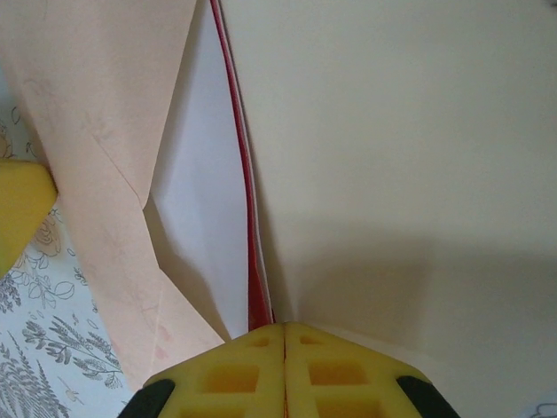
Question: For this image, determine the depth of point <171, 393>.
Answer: 6 cm.

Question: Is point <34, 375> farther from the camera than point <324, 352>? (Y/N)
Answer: Y.

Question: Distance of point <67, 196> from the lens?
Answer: 13 cm.

